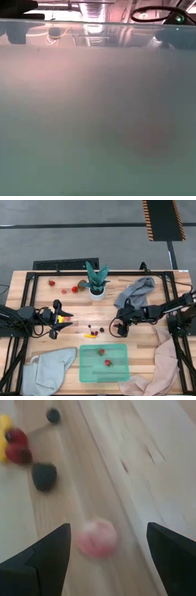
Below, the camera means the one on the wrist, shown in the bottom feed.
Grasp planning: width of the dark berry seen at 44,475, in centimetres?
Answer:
2.2
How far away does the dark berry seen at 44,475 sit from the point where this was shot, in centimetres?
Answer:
15.6
